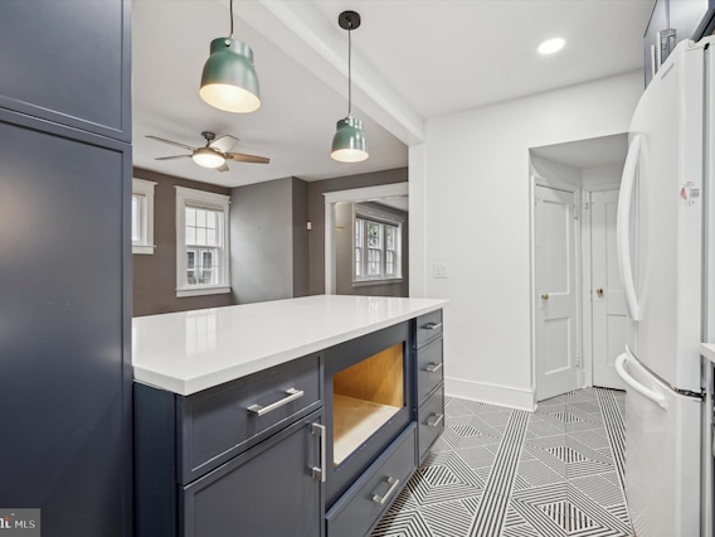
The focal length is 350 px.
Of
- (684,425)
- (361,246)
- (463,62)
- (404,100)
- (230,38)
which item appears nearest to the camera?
(684,425)

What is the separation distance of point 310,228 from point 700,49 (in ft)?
16.1

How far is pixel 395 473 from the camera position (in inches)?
60.8

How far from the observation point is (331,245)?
548 centimetres

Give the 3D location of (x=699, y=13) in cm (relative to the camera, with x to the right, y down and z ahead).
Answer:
(118, -88, 121)

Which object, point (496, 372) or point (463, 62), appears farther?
point (496, 372)

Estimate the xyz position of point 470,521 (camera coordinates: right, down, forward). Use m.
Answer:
(0.52, 1.17, 1.63)

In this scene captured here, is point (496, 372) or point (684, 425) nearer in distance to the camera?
point (684, 425)

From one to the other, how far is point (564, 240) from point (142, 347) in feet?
11.3

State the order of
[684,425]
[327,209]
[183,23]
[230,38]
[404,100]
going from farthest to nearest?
[327,209] → [404,100] → [183,23] → [230,38] → [684,425]

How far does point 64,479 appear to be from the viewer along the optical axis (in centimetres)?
70

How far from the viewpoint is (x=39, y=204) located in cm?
68

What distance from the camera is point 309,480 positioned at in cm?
104

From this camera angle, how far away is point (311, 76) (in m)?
2.57

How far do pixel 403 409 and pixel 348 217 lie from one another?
4.96 m

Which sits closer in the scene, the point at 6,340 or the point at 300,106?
the point at 6,340

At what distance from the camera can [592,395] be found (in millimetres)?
3220

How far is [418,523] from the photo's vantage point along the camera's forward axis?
1607mm

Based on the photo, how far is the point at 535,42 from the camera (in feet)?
7.45

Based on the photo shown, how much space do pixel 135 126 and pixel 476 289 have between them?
362 cm

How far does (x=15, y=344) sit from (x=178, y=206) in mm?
5039

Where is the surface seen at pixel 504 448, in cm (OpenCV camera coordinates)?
(96, 117, 229)

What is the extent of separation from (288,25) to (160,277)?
13.9 ft
